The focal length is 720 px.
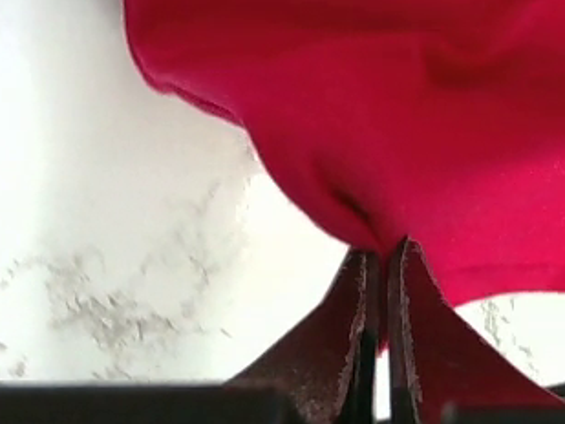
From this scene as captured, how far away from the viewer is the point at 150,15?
212mm

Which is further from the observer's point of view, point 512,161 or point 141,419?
point 512,161

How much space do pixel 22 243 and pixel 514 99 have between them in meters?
0.170

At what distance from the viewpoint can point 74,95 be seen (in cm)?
22.8

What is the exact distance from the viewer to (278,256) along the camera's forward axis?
28.1 centimetres

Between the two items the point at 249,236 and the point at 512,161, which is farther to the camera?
the point at 249,236

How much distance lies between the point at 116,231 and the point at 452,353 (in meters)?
0.187

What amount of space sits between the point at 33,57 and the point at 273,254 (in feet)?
0.362

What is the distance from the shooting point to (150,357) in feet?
0.945

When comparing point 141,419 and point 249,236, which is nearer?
point 141,419

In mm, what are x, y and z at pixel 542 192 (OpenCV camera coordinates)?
(89, -6, 237)

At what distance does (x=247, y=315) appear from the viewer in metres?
0.291

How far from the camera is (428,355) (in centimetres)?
8.5

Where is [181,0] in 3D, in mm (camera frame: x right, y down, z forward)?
(-29, -61, 210)

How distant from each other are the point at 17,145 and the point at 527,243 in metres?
0.172

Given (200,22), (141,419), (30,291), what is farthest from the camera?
(30,291)

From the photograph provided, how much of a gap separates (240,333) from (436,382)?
0.223 m

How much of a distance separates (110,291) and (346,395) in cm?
20.6

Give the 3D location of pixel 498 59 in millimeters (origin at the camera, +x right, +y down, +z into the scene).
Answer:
(74, -52, 235)

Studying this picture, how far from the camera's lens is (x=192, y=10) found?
21.1cm

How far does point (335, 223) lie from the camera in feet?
0.549

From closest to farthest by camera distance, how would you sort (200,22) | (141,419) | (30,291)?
(141,419)
(200,22)
(30,291)

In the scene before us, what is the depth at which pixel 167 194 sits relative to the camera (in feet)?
0.834
